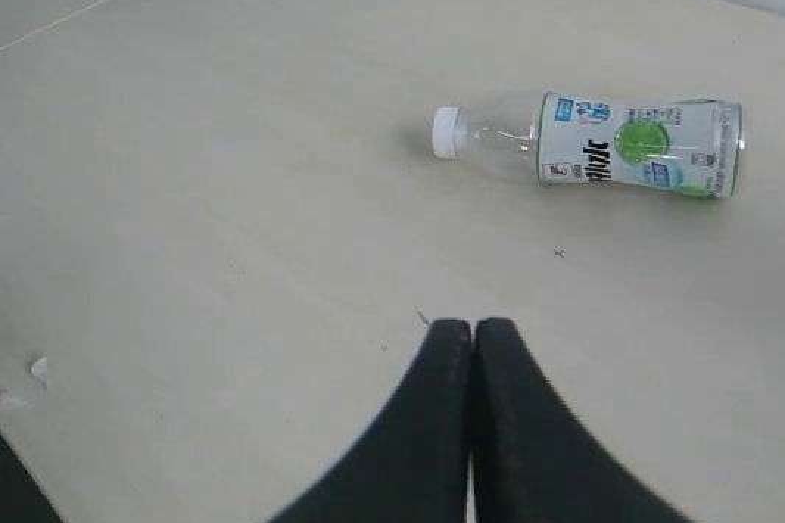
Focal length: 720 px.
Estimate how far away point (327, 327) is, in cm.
48.3
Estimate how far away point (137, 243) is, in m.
0.56
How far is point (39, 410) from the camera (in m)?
0.46
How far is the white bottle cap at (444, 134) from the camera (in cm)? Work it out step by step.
Real span ≈ 4.0 cm
Edges: (443, 158), (446, 107)
Span in pixels = √((446 - 443)² + (158 - 107)²) = 51 px
Distance from the camera = focal length · real span / span in pixels = 720 · 4.0 / 51 = 56.5 cm
